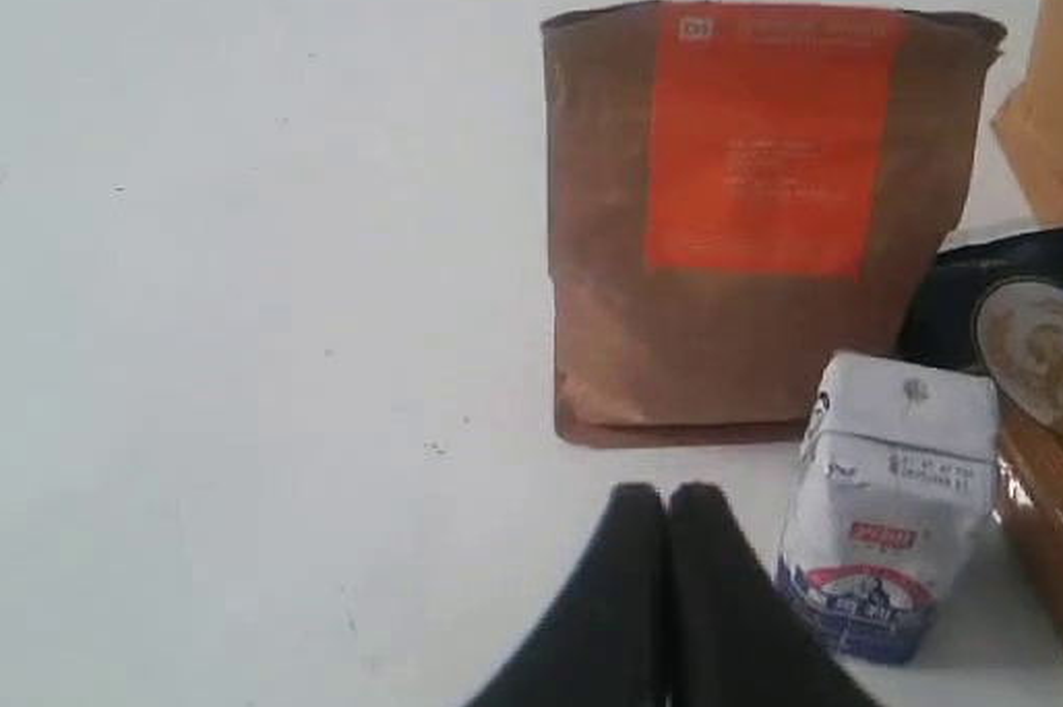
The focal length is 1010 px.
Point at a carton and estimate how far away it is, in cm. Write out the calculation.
Pixel: (890, 509)
Edges: (794, 488), (977, 531)
Apparent size = √((977 − 794)² + (531 − 488)²) = 188 px
Real size ≈ 4.8 cm
Distance from the camera = focal length × real size ÷ apparent size = 1010 × 4.8 ÷ 188 = 25.8 cm
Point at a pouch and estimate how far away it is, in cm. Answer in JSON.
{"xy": [760, 211], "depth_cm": 29.7}
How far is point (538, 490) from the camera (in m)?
0.36
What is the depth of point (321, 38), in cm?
54.9
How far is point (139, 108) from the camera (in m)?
0.50
